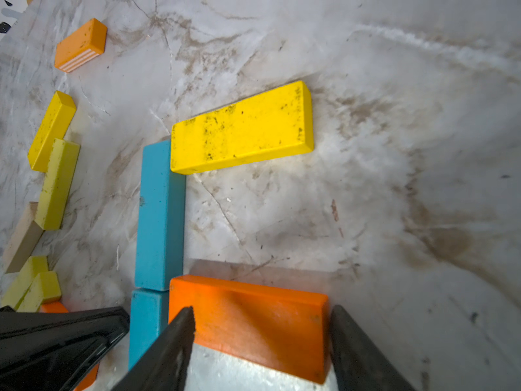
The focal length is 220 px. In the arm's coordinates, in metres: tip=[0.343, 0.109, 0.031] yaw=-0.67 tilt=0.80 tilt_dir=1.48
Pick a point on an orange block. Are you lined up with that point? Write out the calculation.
Orange block: at (251, 321)
Spot straight below the gripper: (266, 317)
Error right in the picture ≈ -0.008 m
Error up in the picture ≈ -0.003 m
Picture right, in the arm's axes = (cos(yaw), sin(yaw)) = (cos(-0.67), sin(-0.67)) = (0.784, -0.621)
Picture up, in the arm's axes = (-sin(yaw), cos(yaw)) = (0.621, 0.784)
Move = error right × picture right + error up × picture up = -0.008 × (0.784, -0.621) + (-0.003) × (0.621, 0.784) = (-0.008, 0.003) m
Target = tip + move = (0.343, 0.109) + (-0.008, 0.003) = (0.335, 0.112) m
Length of the move = √((-0.008)² + 0.003²) = 0.009 m
Lined up (within 0.02 m)? 0.009 < 0.02, so yes
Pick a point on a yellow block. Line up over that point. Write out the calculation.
Yellow block: at (241, 127)
Spot straight below the gripper: (266, 317)
Error right in the picture ≈ -0.014 m
Error up in the picture ≈ 0.085 m
Picture right, in the arm's axes = (cos(yaw), sin(yaw)) = (cos(-0.67), sin(-0.67)) = (0.784, -0.621)
Picture up, in the arm's axes = (-sin(yaw), cos(yaw)) = (0.621, 0.784)
Move = error right × picture right + error up × picture up = -0.014 × (0.784, -0.621) + 0.085 × (0.621, 0.784) = (0.042, 0.075) m
Target = tip + move = (0.343, 0.109) + (0.042, 0.075) = (0.385, 0.184) m
Length of the move = √(0.042² + 0.075²) = 0.086 m
Lined up to begin with (within 0.02 m)? 0.086 ≥ 0.02, so no
